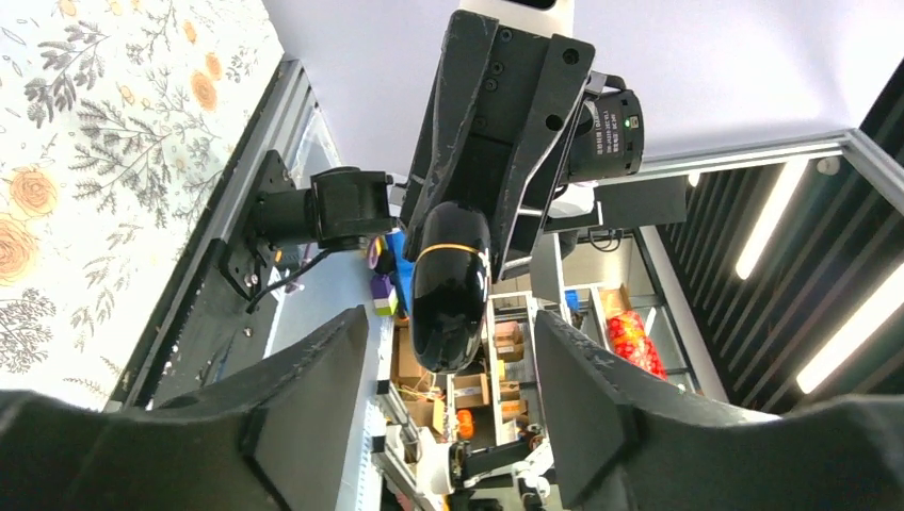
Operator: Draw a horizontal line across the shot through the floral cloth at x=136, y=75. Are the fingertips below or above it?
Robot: below
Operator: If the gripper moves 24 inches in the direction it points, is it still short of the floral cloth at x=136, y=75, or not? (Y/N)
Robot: N
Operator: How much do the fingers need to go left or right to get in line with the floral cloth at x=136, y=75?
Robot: 0.255 meters left
